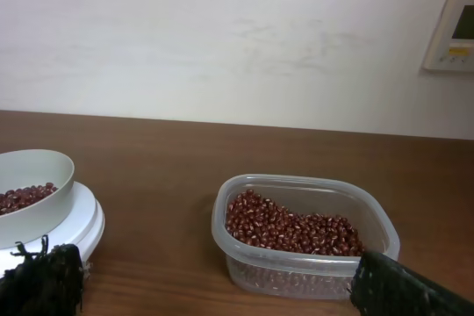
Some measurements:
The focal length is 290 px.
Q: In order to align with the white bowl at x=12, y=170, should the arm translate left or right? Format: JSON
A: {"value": "left"}
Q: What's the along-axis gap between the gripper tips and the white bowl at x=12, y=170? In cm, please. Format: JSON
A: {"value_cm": 21.1}
